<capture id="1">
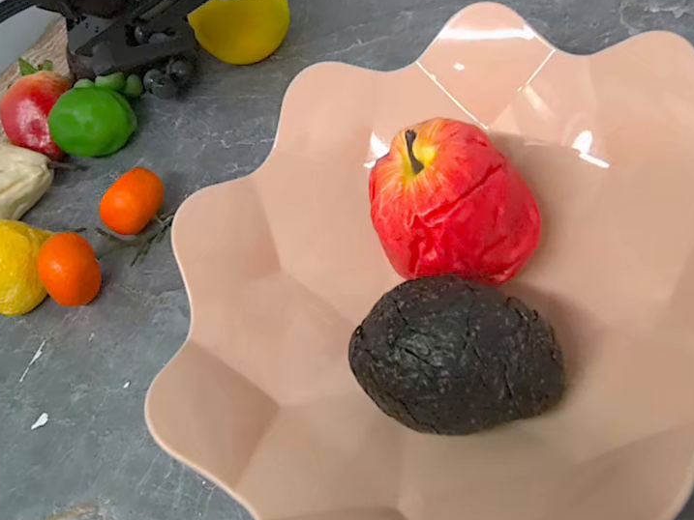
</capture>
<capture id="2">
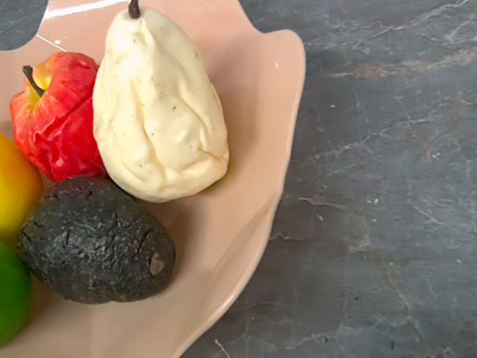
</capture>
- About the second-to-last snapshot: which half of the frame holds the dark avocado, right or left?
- right
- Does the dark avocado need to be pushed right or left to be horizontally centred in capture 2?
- right
